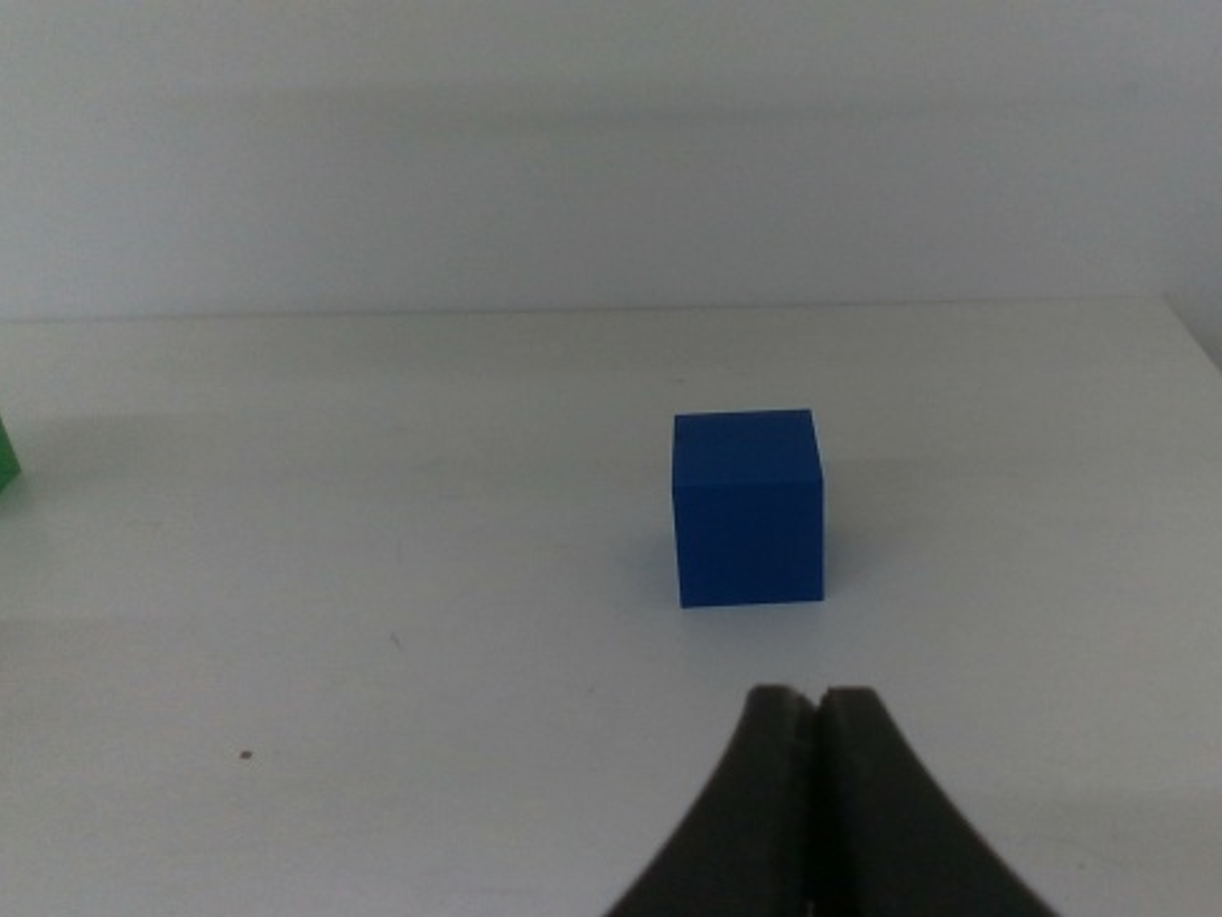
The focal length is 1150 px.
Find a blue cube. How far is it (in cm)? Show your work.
Position in the image: (749, 508)
Edge pixels: (744, 413), (753, 602)
Apparent size = √((753 − 744)² + (602 − 413)²) = 189 px
Physical size ≈ 6.7 cm
Distance from the camera = focal length × physical size / apparent size = 1150 × 6.7 / 189 = 40.8 cm
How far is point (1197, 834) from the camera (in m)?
0.31
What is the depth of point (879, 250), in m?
0.64
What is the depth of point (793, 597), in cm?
40.4
